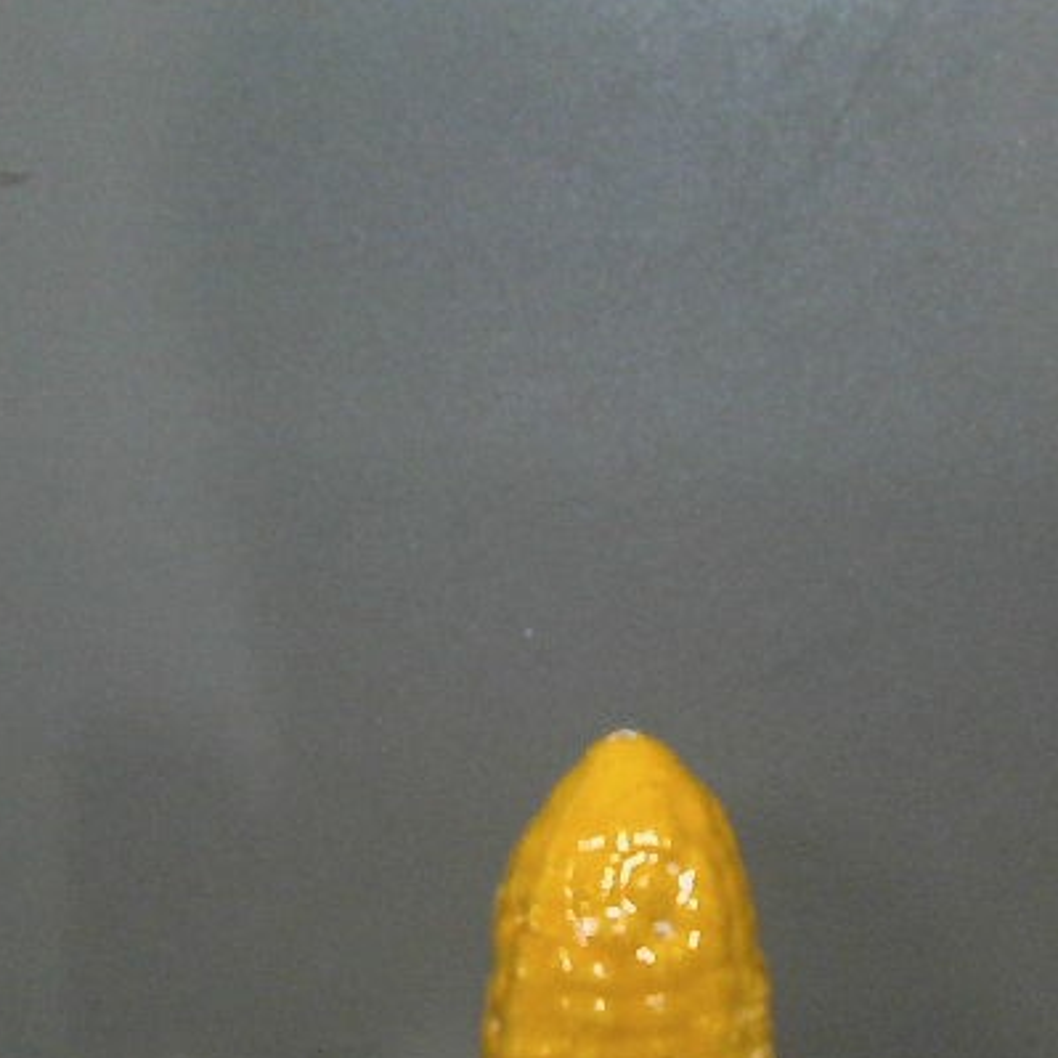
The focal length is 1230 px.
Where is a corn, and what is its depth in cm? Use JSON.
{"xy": [627, 1051], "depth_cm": 14.0}
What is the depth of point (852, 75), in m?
0.184
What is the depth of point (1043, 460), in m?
0.182
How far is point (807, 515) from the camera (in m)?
0.184
